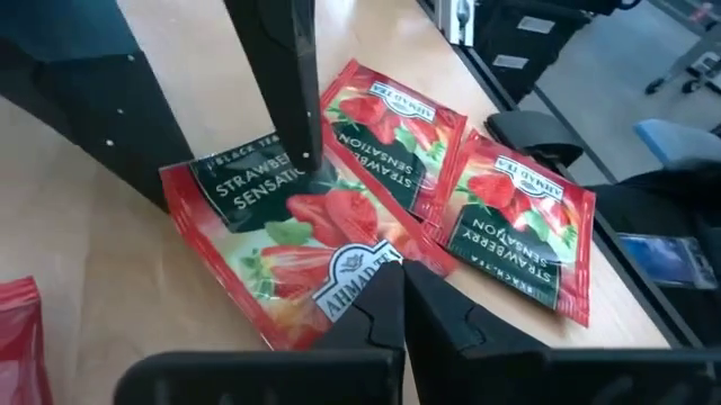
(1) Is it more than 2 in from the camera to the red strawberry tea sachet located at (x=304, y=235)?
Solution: yep
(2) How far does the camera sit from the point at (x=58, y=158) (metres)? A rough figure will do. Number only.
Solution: 0.09
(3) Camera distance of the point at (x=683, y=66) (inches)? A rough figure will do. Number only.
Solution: 71
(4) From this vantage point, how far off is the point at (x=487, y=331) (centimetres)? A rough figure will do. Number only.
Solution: 6
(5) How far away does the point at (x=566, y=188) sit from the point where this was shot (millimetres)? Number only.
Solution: 146
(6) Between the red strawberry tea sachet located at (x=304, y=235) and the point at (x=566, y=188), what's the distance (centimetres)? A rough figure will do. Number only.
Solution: 11
